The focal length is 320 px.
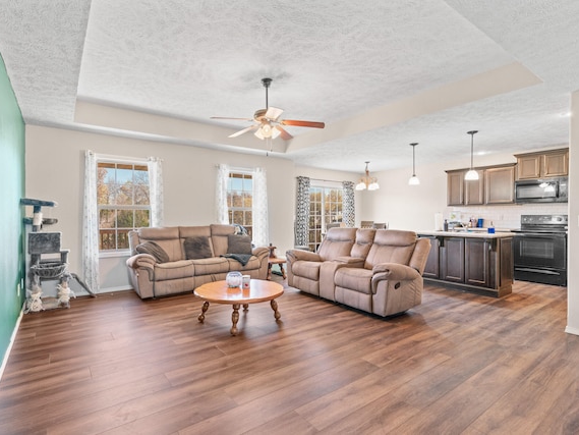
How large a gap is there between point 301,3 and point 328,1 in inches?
8.0

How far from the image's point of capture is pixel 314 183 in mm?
8829

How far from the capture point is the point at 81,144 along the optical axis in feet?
16.5

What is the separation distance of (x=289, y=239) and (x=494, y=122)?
15.0 ft

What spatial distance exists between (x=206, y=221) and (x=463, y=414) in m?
5.18

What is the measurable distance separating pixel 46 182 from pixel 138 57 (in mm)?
2792

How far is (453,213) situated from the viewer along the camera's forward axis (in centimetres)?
774

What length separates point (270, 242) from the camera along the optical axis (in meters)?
7.23

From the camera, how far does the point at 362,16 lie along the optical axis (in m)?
2.67

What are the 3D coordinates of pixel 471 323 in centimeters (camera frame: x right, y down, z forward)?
(208, 121, 375)

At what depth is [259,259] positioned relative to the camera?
5908 millimetres

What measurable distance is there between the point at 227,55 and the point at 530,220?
629 cm

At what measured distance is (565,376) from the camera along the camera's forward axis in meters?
2.53

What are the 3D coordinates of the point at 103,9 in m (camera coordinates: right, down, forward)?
(-1.46, -1.62, 2.50)

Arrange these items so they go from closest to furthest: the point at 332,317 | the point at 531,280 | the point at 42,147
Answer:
1. the point at 332,317
2. the point at 42,147
3. the point at 531,280

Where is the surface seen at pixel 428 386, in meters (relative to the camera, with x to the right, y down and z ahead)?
(1.01, 1.22, 2.37)

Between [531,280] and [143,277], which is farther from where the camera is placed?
[531,280]

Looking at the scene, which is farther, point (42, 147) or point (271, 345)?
point (42, 147)

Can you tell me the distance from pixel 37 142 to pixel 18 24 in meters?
3.06

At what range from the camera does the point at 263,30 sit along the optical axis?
9.30 ft

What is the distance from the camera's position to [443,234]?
550cm

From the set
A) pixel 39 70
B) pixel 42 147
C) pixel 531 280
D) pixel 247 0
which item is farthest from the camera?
pixel 531 280

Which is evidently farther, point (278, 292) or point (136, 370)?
point (278, 292)
